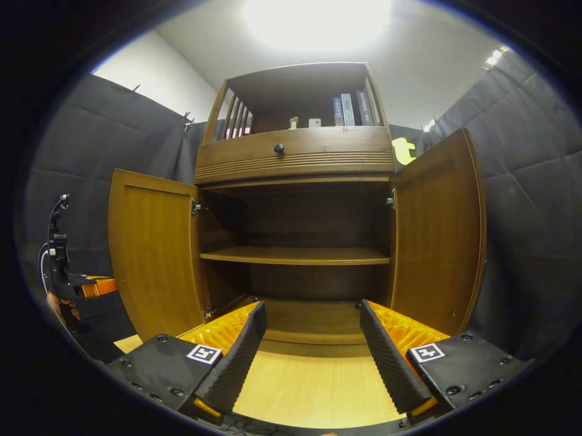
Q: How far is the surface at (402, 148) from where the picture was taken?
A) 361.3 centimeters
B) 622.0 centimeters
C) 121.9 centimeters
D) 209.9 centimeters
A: C
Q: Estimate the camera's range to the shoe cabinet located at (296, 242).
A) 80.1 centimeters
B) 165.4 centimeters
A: A
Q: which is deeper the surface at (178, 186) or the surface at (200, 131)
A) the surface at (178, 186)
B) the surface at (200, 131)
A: B
